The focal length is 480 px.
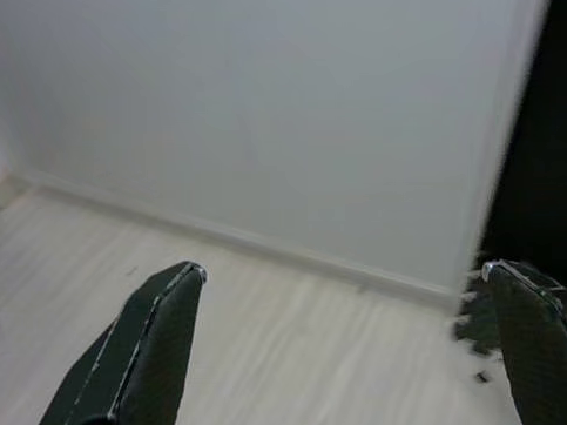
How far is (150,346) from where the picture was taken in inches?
3.12

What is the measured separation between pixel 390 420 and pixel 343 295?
0.255 metres

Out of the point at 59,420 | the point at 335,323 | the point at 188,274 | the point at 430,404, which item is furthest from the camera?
the point at 335,323

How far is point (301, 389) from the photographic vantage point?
852 mm

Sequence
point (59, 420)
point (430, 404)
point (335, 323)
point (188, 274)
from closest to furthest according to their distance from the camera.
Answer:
point (59, 420), point (188, 274), point (430, 404), point (335, 323)

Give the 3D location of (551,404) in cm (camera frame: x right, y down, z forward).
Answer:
(4.5, 3.3, 7.8)

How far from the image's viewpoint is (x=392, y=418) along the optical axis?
791 millimetres

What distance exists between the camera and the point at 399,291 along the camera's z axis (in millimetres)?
928

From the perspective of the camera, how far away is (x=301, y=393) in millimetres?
847

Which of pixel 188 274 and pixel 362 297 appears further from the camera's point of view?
pixel 362 297

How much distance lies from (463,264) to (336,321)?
0.858 ft

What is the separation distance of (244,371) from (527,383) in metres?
0.855

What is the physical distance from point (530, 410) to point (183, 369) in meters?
0.067

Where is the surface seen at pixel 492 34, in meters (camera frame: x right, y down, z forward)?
(0.237, -0.201, 0.537)

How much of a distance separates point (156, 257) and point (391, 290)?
528 mm

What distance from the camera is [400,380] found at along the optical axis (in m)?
0.827

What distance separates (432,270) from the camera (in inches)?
34.90

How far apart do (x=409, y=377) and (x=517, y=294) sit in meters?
0.803

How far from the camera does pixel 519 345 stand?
0.091 m

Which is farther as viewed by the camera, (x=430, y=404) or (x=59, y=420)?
(x=430, y=404)

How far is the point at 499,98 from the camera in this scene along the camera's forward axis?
0.589 m

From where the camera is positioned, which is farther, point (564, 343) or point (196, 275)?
point (196, 275)

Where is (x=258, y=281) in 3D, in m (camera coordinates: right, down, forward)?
(-0.050, 0.146, 1.017)
